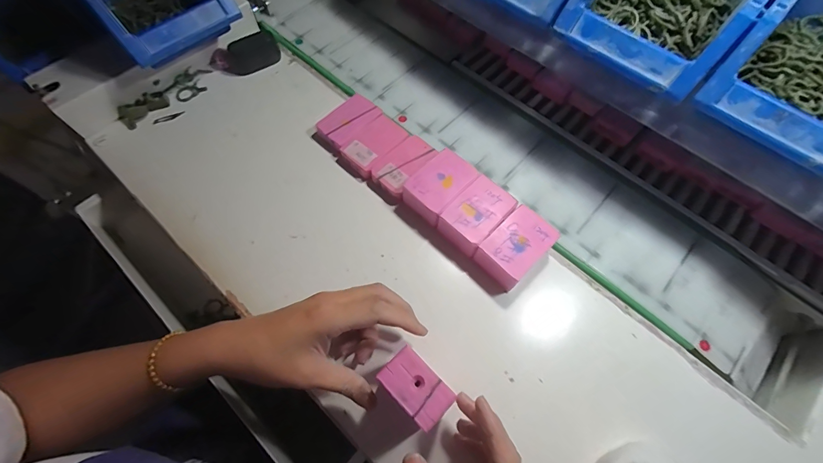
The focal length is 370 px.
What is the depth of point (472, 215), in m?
0.353
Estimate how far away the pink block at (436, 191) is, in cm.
38.6
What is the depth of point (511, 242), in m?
0.341
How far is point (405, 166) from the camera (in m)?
0.389
